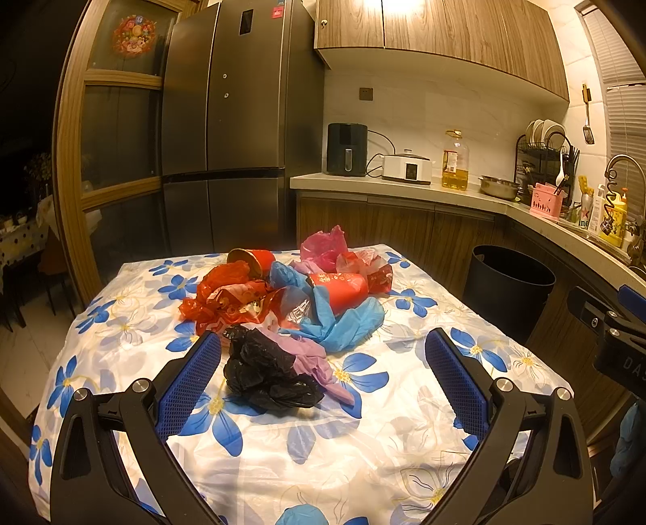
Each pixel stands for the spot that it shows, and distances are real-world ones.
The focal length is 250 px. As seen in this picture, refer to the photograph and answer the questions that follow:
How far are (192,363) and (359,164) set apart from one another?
1321 mm

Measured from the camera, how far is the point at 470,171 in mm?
1289

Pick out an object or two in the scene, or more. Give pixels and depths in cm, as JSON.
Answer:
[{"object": "purple glove", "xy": [313, 359], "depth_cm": 25.0}, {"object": "crumpled black bag", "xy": [270, 375], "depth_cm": 20.5}, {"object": "dark fridge", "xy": [233, 129], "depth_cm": 88.3}, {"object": "pink bag", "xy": [323, 244], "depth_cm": 47.4}]

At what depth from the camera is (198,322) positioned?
251 mm

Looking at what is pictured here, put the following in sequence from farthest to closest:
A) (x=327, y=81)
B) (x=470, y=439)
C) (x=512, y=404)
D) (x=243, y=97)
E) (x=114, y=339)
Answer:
(x=327, y=81)
(x=243, y=97)
(x=114, y=339)
(x=470, y=439)
(x=512, y=404)

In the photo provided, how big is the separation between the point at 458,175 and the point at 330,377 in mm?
1298

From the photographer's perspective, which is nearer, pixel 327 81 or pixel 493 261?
pixel 493 261

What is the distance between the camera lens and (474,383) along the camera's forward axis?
6.8 cm

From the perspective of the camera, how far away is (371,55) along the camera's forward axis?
979mm

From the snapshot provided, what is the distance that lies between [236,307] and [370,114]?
1474mm

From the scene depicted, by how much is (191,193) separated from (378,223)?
881mm

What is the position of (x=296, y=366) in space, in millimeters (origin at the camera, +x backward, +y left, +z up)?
(-238, 25, -104)

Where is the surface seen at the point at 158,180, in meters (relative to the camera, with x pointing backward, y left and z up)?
(-1.091, 0.883, 0.453)

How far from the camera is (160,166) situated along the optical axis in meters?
1.07

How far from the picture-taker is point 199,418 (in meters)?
0.19

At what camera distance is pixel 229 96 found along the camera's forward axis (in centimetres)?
82.7

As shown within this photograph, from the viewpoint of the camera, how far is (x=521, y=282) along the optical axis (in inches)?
13.76

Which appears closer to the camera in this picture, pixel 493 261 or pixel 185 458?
pixel 185 458
